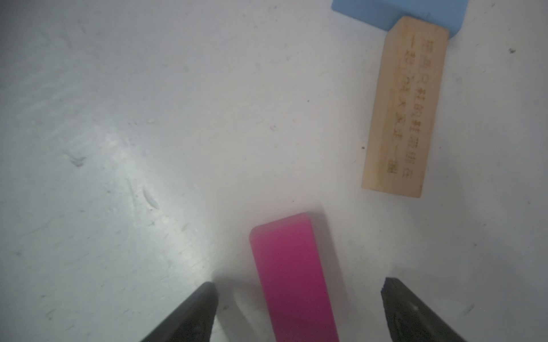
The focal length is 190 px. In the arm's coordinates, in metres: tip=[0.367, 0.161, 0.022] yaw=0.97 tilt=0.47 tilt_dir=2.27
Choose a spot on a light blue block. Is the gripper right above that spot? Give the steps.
Light blue block: at (381, 13)
Going straight down, the gripper lands at: (286, 284)
Error right in the picture ≈ 0.042 m
Error up in the picture ≈ 0.122 m
Picture right, in the arm's axes = (cos(yaw), sin(yaw)) = (cos(0.97), sin(0.97)) = (0.565, 0.825)
Picture up, in the arm's axes = (-sin(yaw), cos(yaw)) = (-0.825, 0.565)
Move = error right · picture right + error up · picture up = 0.042 · (0.565, 0.825) + 0.122 · (-0.825, 0.565) = (-0.077, 0.104) m
New position = tip + move = (0.367, 0.161) + (-0.077, 0.104) = (0.290, 0.265) m
Length of the move = √((-0.077)² + 0.104²) = 0.129 m
Lined up (within 0.02 m)? 0.129 ≥ 0.02, so no
